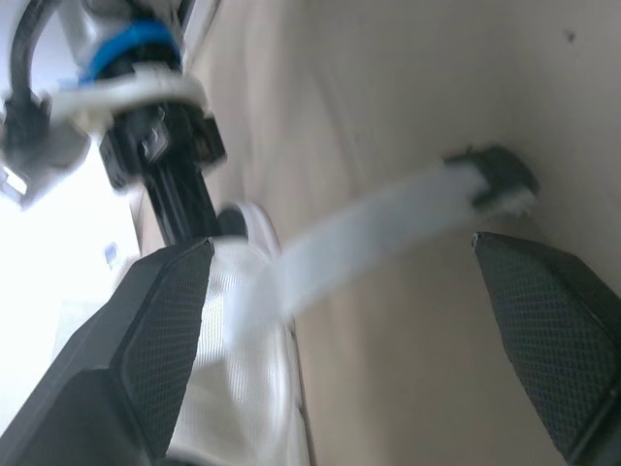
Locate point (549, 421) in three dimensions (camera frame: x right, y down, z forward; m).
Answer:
(0.044, 0.035, 0.069)

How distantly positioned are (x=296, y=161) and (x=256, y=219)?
0.153 ft

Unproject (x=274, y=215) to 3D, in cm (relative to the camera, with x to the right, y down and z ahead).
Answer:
(-2.2, -0.9, 21.8)

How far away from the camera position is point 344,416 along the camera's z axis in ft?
0.472

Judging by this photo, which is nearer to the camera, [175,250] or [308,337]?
[175,250]

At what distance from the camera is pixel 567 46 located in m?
0.094

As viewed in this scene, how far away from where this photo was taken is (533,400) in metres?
0.074

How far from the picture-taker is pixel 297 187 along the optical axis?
20.1 cm

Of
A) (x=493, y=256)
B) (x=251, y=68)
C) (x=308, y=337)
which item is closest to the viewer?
(x=493, y=256)

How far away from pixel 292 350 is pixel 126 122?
128 millimetres

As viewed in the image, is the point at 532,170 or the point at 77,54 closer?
the point at 532,170

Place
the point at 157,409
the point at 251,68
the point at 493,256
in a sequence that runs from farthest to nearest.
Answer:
the point at 251,68 → the point at 493,256 → the point at 157,409

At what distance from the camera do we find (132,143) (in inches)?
6.96

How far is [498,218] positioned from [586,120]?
2.9 centimetres

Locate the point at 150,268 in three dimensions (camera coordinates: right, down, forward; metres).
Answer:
(-0.031, 0.007, 0.073)

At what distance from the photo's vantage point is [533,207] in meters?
0.095

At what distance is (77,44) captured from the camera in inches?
6.94

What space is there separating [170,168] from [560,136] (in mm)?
163

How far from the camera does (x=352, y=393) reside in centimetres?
14.1

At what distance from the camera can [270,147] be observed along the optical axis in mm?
243

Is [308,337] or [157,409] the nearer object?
[157,409]

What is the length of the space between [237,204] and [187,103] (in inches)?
2.98

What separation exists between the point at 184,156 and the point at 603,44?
0.168 meters
